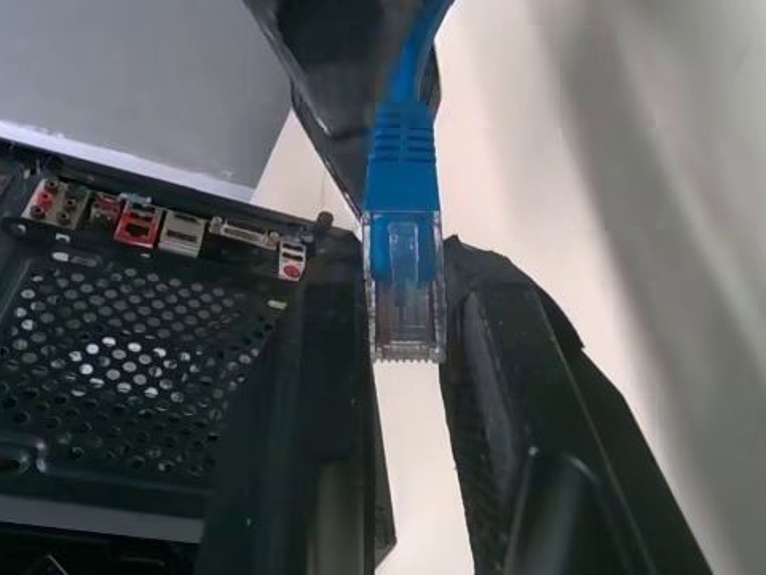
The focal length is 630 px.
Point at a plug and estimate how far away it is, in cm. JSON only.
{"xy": [404, 264], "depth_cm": 8.8}
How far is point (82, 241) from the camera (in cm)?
30.1
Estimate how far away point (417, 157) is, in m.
0.093
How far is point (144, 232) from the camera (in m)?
0.321
